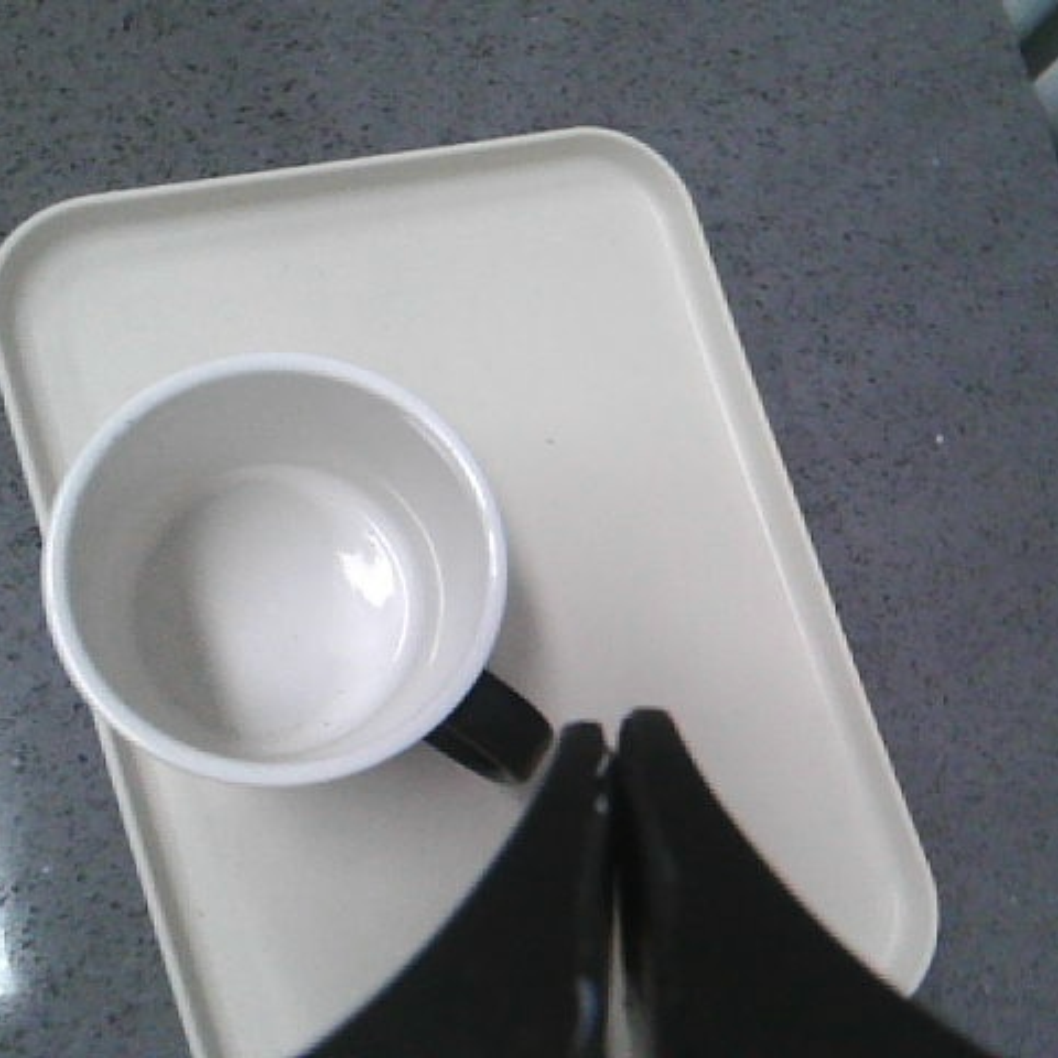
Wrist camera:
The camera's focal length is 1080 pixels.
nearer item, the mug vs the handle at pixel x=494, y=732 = the handle
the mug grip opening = 9.3 cm
